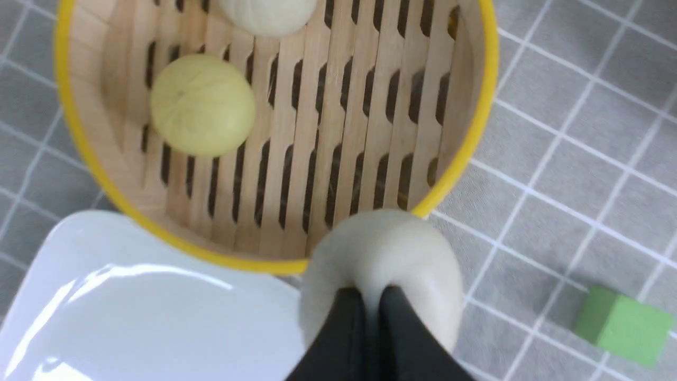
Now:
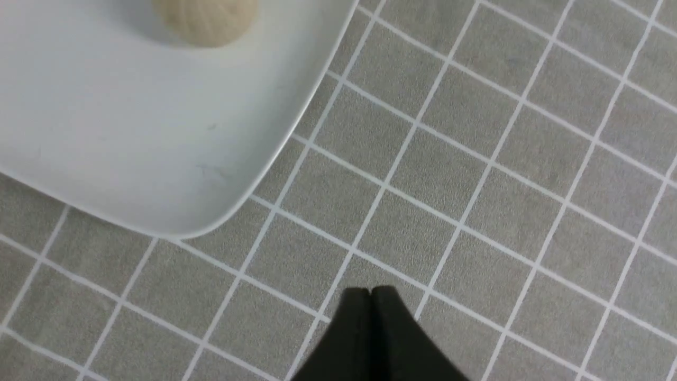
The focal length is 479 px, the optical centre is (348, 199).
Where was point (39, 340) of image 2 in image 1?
out of view
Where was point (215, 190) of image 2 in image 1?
out of view
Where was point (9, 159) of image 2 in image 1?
out of view
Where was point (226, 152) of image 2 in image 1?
out of view
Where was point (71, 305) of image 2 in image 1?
out of view
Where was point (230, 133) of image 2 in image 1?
out of view
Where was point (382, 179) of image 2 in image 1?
out of view
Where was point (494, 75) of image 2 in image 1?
out of view
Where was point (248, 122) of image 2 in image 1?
out of view
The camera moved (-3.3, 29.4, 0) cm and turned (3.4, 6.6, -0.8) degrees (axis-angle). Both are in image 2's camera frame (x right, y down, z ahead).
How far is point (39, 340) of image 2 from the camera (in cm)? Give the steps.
Same point in image 1: out of view, so can't triangulate
Depth by eye ≈ 25.6 cm
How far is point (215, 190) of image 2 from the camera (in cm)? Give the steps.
Same point in image 1: out of view, so can't triangulate
Depth by eye ≈ 25.7 cm
